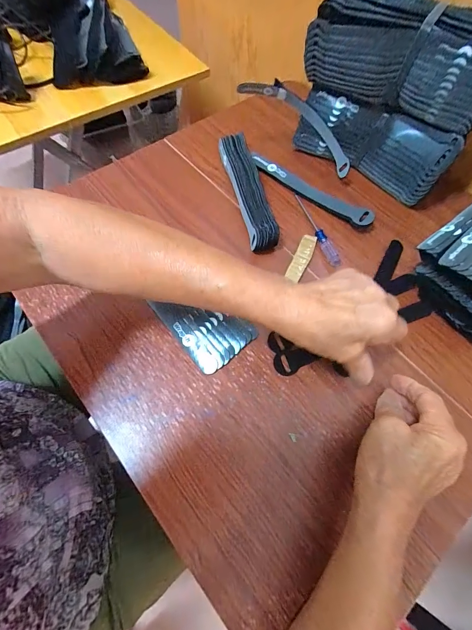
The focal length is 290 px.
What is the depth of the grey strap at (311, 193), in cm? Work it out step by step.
Edge pixels: (255, 164), (372, 223)
Real span parallel to the image plane ≈ 18.0 cm
Span in pixels = √((372 − 255)² + (223 − 164)²) = 131 px
Depth = focal length × real span ÷ span in pixels = 290 × 18.0 ÷ 131 = 39.8 cm
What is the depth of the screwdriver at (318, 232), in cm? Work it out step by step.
Edge pixels: (294, 195), (338, 266)
Real span parallel to the image plane ≈ 10.9 cm
Span in pixels = √((338 − 294)² + (266 − 195)²) = 84 px
Depth = focal length × real span ÷ span in pixels = 290 × 10.9 ÷ 84 = 37.6 cm
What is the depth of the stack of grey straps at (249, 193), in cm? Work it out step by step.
Edge pixels: (229, 134), (269, 251)
Real span parallel to the image plane ≈ 16.4 cm
Span in pixels = √((269 − 229)² + (251 − 134)²) = 124 px
Depth = focal length × real span ÷ span in pixels = 290 × 16.4 ÷ 124 = 38.4 cm
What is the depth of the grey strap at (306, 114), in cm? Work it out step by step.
Edge pixels: (240, 83), (348, 174)
Real span parallel to the image plane ≈ 19.1 cm
Span in pixels = √((348 − 240)² + (174 − 83)²) = 141 px
Depth = focal length × real span ÷ span in pixels = 290 × 19.1 ÷ 141 = 39.3 cm
